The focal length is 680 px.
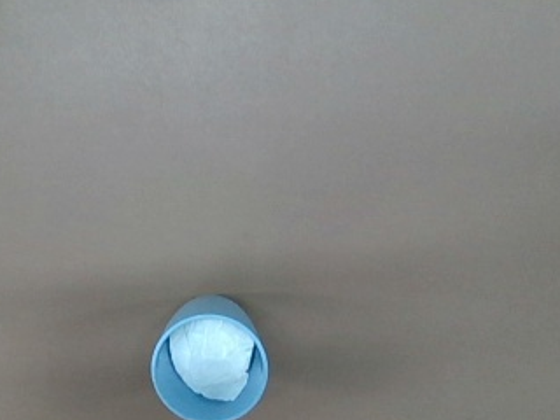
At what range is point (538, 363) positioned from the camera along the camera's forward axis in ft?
1.892

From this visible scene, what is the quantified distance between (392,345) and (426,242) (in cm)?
8.8

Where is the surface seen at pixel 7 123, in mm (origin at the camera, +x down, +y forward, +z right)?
(-68, 510, -212)

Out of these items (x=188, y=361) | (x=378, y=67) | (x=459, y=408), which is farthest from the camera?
(x=459, y=408)

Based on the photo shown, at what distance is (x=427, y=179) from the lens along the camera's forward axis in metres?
0.547

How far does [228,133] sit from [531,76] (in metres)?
0.231

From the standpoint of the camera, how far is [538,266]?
56.5cm

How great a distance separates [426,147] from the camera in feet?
1.785

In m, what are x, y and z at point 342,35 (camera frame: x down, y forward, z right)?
(-0.130, 0.527, 0.045)

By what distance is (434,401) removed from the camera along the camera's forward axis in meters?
0.573

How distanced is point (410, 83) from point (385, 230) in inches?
4.47

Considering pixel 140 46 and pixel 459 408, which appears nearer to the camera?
pixel 140 46

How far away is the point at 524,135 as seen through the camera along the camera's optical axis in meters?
0.550

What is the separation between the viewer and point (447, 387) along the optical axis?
573 millimetres

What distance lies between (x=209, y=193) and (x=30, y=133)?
0.147 m

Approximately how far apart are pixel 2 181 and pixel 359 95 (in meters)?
0.285

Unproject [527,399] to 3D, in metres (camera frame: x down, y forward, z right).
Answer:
(0.158, 0.580, 0.202)

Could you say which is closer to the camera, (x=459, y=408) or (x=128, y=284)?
(x=128, y=284)

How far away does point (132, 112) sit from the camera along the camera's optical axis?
20.41 inches

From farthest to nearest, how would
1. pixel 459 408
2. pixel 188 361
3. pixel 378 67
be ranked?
pixel 459 408
pixel 378 67
pixel 188 361

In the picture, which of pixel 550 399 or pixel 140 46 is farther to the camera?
pixel 550 399

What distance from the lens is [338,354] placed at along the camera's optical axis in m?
0.560

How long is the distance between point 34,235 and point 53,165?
5.9 centimetres
